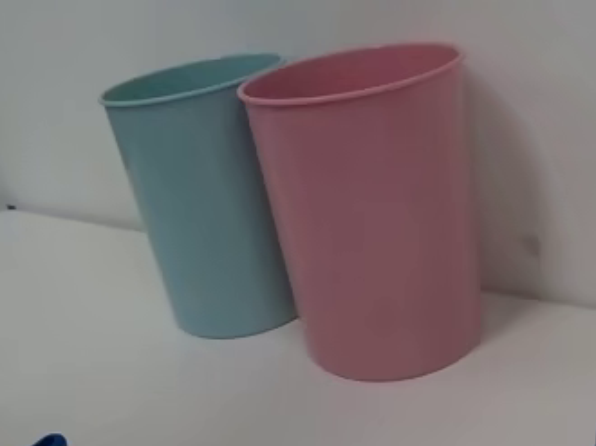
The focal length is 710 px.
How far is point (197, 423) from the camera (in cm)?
53.5
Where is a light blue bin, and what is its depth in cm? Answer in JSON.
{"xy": [190, 156], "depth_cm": 56.3}
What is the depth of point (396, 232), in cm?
49.2
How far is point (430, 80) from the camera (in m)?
0.46
